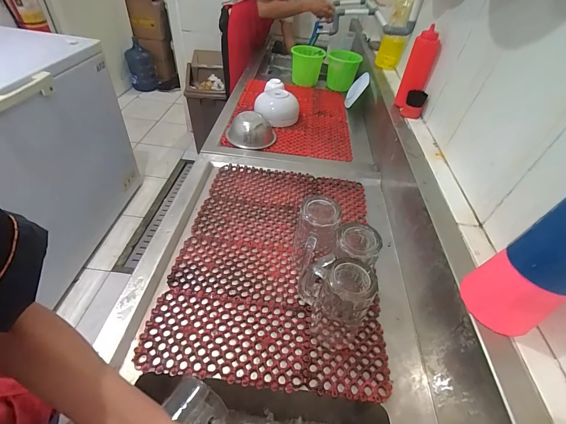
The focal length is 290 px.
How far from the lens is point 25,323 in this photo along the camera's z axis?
27.0cm

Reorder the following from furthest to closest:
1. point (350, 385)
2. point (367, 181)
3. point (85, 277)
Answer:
1. point (85, 277)
2. point (367, 181)
3. point (350, 385)

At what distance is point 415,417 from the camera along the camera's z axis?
45.8cm

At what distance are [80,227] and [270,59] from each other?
1568mm

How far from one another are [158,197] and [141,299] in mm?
1764

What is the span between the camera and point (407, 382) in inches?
19.21

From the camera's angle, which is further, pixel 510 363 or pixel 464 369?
pixel 464 369

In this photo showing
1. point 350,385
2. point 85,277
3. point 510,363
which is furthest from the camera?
point 85,277

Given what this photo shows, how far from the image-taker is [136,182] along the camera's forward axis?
204.5 cm

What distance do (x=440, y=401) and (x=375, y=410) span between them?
0.693 ft

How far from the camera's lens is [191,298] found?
55.5 centimetres

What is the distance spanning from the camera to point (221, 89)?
2.236 metres

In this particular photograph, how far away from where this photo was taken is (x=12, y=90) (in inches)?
42.19

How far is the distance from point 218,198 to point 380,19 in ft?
4.040

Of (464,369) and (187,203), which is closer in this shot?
(464,369)

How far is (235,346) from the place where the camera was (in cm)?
49.9

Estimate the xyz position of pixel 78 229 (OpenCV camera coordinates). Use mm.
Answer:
(-1274, 109, 1788)

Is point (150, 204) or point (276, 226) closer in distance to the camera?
point (276, 226)

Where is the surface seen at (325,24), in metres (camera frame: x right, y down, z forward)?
(0.250, -1.106, 1.695)

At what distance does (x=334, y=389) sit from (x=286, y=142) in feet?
2.506

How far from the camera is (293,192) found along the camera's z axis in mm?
811

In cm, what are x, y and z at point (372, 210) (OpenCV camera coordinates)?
(24.9, -0.5, 80.2)

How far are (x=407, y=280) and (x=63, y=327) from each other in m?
0.578
